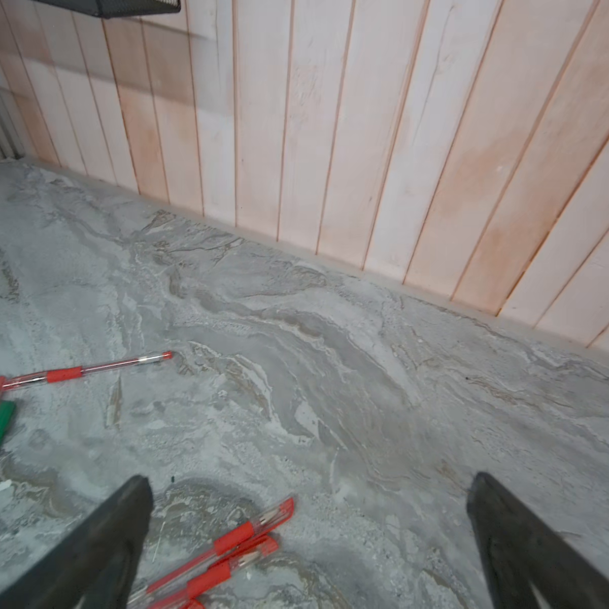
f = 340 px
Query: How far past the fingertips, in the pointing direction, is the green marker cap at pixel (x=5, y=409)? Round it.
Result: 17 cm
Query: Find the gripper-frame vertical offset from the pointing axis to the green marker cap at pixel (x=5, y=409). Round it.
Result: Down 13 cm
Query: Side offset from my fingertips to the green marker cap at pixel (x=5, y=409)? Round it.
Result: Left 27 cm
